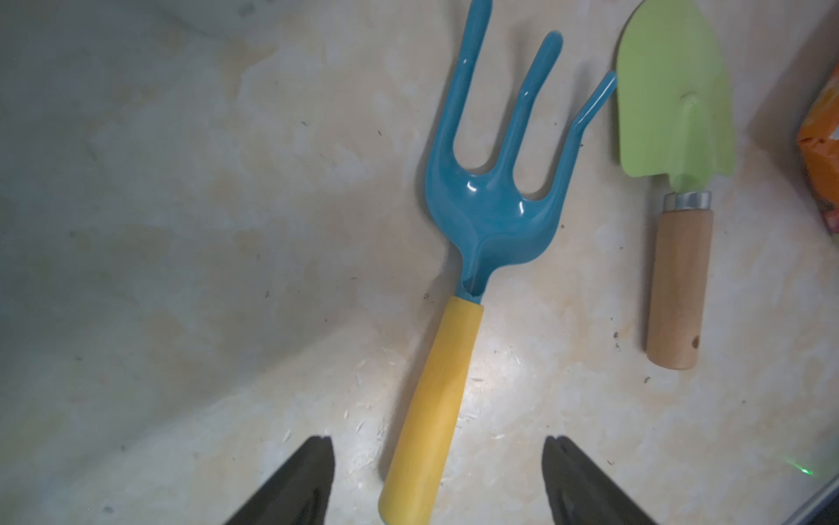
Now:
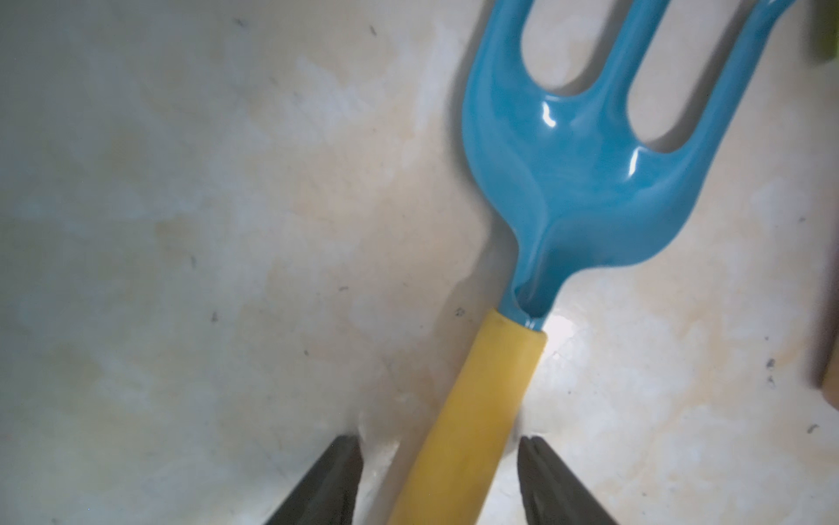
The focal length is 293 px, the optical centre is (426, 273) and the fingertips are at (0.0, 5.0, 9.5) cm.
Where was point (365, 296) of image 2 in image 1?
[367, 284]
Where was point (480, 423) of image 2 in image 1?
[450, 367]
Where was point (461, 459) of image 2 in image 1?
[439, 392]
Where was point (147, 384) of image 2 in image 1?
[214, 340]
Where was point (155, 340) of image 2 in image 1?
[224, 309]
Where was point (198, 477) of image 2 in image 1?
[240, 411]
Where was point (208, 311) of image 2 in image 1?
[263, 290]
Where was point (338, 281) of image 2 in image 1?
[350, 274]
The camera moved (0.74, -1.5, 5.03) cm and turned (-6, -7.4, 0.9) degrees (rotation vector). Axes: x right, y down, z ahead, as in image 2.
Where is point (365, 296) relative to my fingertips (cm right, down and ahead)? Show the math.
Match in image 1: (367, 284)
Lens distortion: small
Without the rotation = (367, 284) rotated by (6, 7.4, -0.9) degrees = (406, 254)
Shift in y = 254 - 296 = -42 px
Pixels from centre = 254 - 273 = -19 px
Depth = (focal length * move down - pixels from centre * move ahead) / shift = (293 * (-1.5) - (-19) * 5.03) / (-42) = (-439.5 - (-95.57)) / (-42) = -343.93 / (-42) = 8.2 cm
Right of the camera = (x - centre x) * depth / focal length = (365 - 426) * 8.2 / 293 = -1.7 cm
Down from the camera = (y - centre y) * depth / focal length = (296 - 273) * 8.2 / 293 = 0.6 cm
From the fingertips = (right, down, depth) - fingertips = (-1.7, 0.6, 8.2) - (0.0, 5.0, 9.5) = (-1.7, -4.4, -1.3) cm
Would closing now pinch that exact spot? no
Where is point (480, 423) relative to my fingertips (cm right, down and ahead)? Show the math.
Match in image 1: (450, 367)
Lens distortion: small
Without the rotation = (450, 367) rotated by (6, 7.4, -0.9) degrees = (489, 335)
Shift in y = 335 - 423 = -88 px
Pixels from centre = 335 - 273 = 62 px
Depth = (focal length * move down - pixels from centre * move ahead) / shift = (293 * (-1.5) - 62 * 5.03) / (-88) = (-439.5 - 311.86) / (-88) = -751.36 / (-88) = 8.5 cm
Right of the camera: about 1.6 cm
Down from the camera: about 4.1 cm
From the fingertips = (right, down, depth) - fingertips = (1.6, 4.1, 8.5) - (0.0, 5.0, 9.5) = (1.6, -0.9, -1.0) cm
Would closing now pinch that exact spot? maybe
